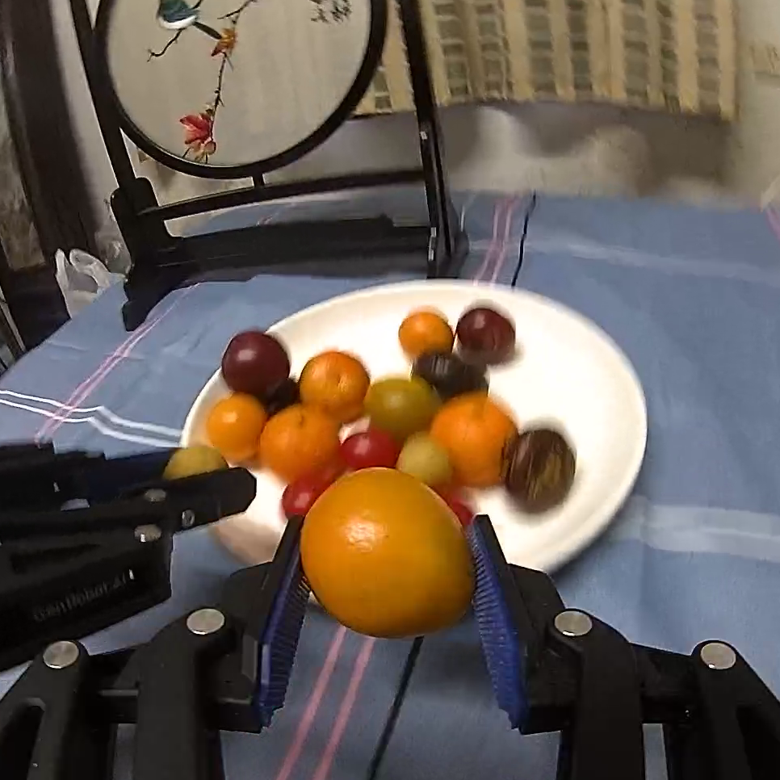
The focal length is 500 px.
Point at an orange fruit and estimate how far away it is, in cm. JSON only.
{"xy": [381, 547], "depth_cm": 9.6}
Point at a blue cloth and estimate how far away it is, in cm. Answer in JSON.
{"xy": [744, 339], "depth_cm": 30.3}
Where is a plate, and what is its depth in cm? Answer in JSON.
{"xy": [570, 375], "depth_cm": 29.0}
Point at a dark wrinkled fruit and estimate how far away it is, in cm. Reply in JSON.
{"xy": [538, 471], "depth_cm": 21.2}
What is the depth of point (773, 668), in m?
0.138
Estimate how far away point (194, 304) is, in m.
0.482
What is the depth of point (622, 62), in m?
0.629
